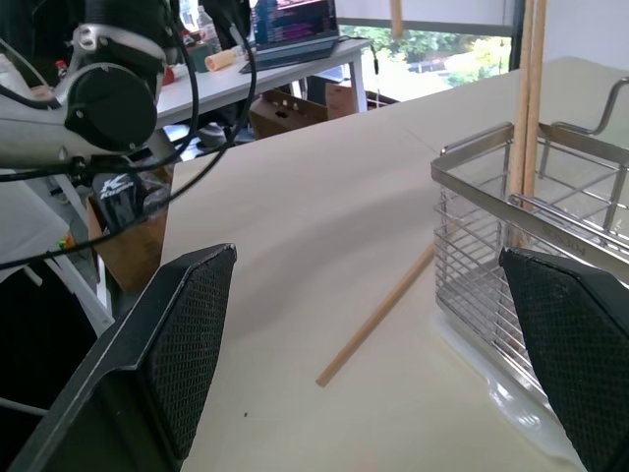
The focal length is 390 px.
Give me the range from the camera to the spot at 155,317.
6.4 cm
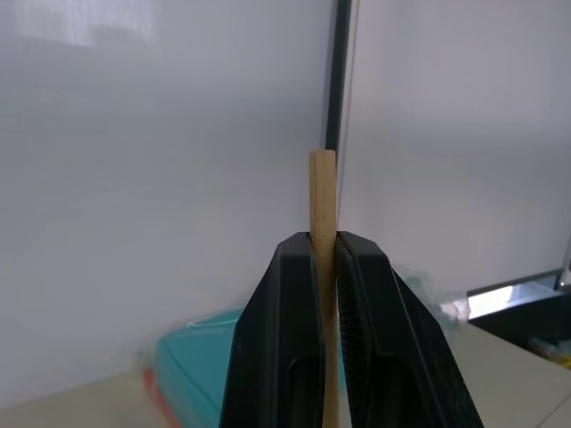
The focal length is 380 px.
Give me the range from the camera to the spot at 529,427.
49.4 cm
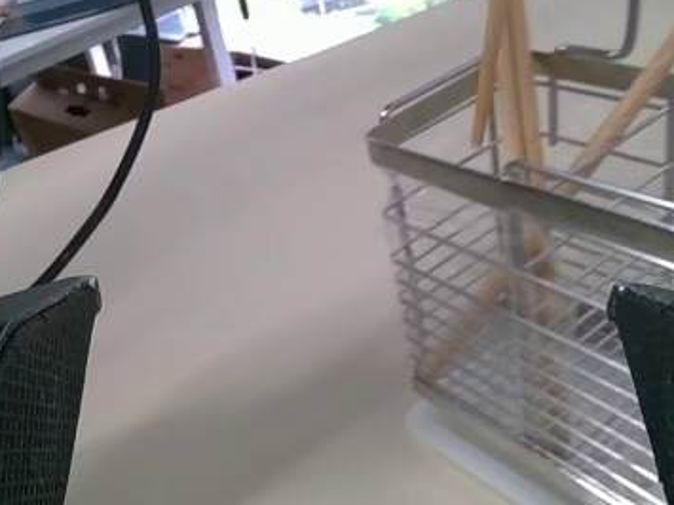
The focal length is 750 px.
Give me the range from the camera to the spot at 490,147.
29.8 cm
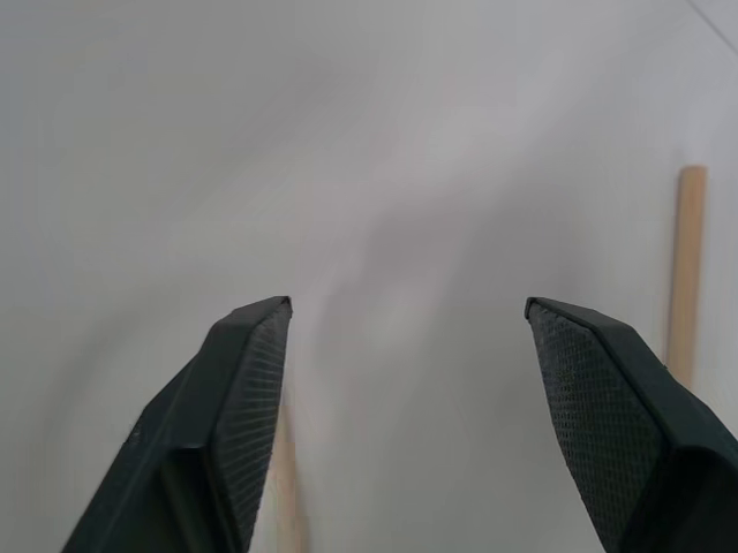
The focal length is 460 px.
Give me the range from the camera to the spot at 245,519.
6.8 cm
